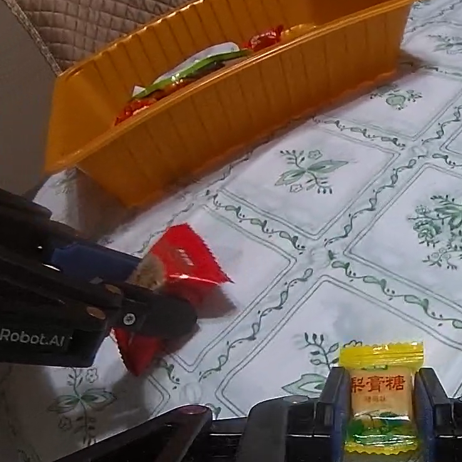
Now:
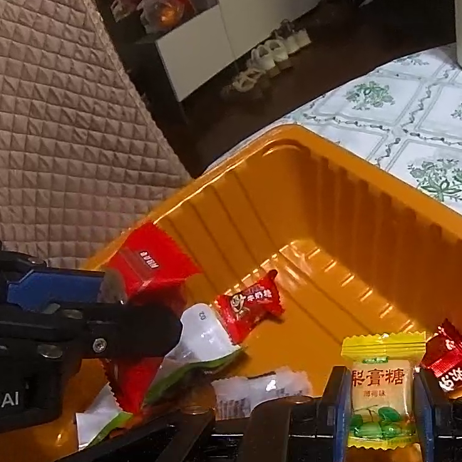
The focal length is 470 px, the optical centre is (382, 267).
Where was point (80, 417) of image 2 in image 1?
[137, 87]
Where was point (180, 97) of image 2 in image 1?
hidden
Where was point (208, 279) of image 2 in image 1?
[241, 35]
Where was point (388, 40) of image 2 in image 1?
hidden
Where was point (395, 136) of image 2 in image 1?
out of view
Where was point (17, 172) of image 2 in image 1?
hidden
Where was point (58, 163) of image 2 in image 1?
hidden
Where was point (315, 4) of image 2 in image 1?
out of view
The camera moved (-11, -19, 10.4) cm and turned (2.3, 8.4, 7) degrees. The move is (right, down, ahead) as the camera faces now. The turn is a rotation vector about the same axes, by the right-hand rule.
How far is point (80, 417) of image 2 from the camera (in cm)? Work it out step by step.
Same point in image 1: (137, 87)
Lens distortion: too large to triangulate
Depth by eye ≈ 20.3 cm
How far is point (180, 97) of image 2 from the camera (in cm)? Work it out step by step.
Same point in image 1: hidden, so can't triangulate
Depth by eye ≈ 181.4 cm
